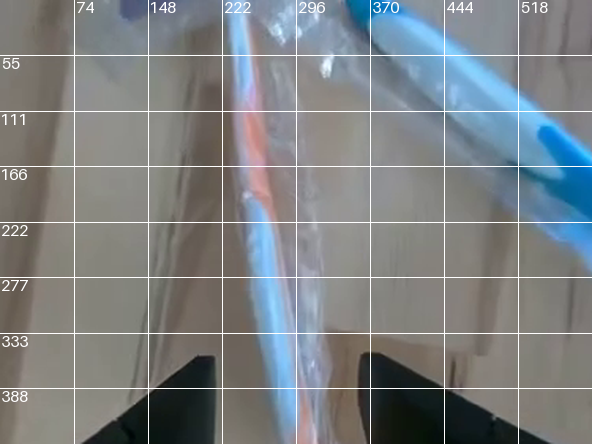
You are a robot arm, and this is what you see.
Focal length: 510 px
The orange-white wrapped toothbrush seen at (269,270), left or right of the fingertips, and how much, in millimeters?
5 left
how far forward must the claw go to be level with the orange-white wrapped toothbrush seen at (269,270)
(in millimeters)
33
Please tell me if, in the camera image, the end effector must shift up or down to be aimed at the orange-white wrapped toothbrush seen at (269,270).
up
